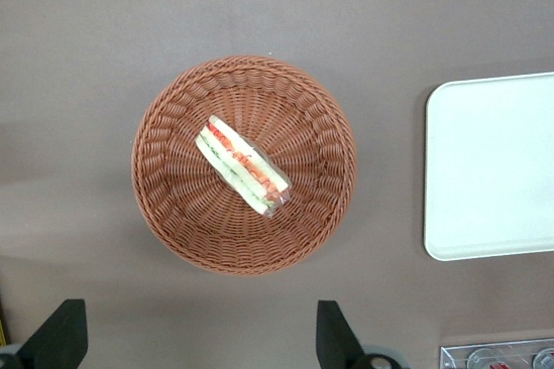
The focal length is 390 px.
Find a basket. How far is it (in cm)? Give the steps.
Location: (173, 217)
Opposite edges: (165, 244), (322, 88)
Apparent size = √((322 − 165)² + (244 − 88)²) = 221 px
True size ≈ 29.1 cm
Distance = focal length × true size ÷ apparent size = 390 × 29.1 ÷ 221 = 51.4 cm
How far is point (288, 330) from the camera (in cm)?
62.5
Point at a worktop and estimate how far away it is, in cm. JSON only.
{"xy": [61, 54], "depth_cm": 52.8}
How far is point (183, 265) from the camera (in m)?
0.60
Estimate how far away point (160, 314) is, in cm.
61.7
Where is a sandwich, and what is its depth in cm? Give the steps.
Location: (243, 163)
Opposite edges: (226, 181), (258, 149)
Apparent size = √((258 − 226)² + (181 − 149)²) = 45 px
True size ≈ 5.5 cm
Distance = focal length × true size ÷ apparent size = 390 × 5.5 ÷ 45 = 47.7 cm
